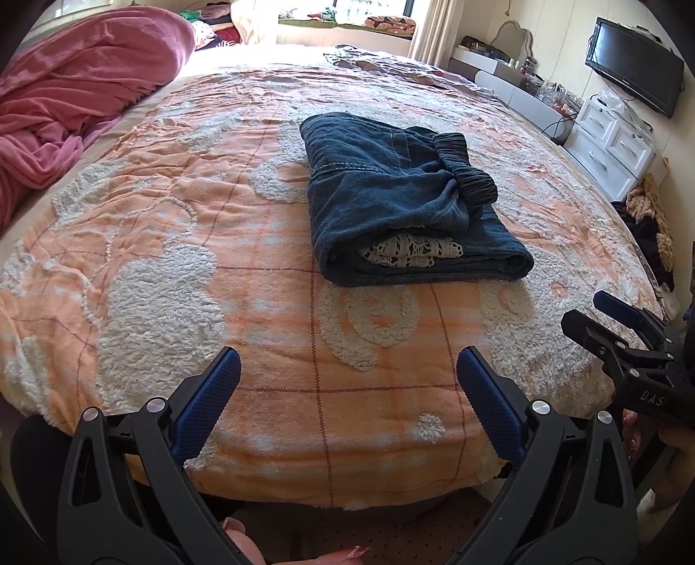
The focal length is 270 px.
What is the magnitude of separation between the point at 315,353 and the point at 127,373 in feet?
0.37

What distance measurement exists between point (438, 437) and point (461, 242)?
132 millimetres

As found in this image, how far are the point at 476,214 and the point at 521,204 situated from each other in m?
0.16

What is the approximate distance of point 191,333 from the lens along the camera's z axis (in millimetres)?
129

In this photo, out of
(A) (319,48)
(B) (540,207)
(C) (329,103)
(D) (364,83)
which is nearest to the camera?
(B) (540,207)

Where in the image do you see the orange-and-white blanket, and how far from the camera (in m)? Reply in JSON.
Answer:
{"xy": [174, 270], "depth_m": 0.151}

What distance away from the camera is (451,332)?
15.7 cm

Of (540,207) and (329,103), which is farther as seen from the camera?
(329,103)

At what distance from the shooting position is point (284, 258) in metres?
0.17

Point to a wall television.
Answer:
(634,65)

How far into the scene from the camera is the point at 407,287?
0.571 ft

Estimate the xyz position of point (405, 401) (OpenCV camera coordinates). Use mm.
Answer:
(31, 67, 131)

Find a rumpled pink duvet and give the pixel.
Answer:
(74,96)

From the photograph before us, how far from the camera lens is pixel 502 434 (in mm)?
65

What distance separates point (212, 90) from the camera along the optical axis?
44.9 cm

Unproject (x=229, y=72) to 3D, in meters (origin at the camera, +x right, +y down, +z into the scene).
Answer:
(-0.352, -0.615, 0.568)

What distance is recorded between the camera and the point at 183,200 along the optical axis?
200 millimetres

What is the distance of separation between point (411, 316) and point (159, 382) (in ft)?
0.50

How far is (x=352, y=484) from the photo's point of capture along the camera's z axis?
11.2 cm

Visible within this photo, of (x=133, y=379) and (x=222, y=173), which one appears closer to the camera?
(x=133, y=379)
